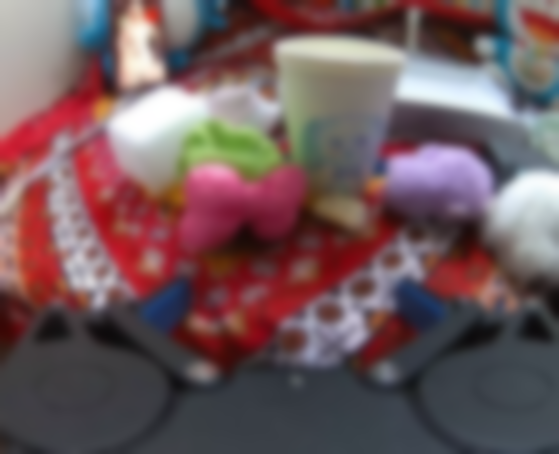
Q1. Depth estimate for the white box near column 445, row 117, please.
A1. 24.5 centimetres

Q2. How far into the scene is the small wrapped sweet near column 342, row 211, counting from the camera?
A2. 18.2 centimetres

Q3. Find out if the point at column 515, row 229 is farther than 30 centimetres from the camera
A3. No

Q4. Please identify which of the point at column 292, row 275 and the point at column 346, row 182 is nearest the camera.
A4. The point at column 292, row 275

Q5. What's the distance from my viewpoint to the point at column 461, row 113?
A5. 23.8 centimetres

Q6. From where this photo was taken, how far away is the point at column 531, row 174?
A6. 14.9 centimetres

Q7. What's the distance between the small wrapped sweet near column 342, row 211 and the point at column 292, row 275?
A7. 5.0 centimetres

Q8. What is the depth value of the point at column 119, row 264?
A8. 16.8 centimetres

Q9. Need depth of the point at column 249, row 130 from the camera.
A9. 18.7 centimetres

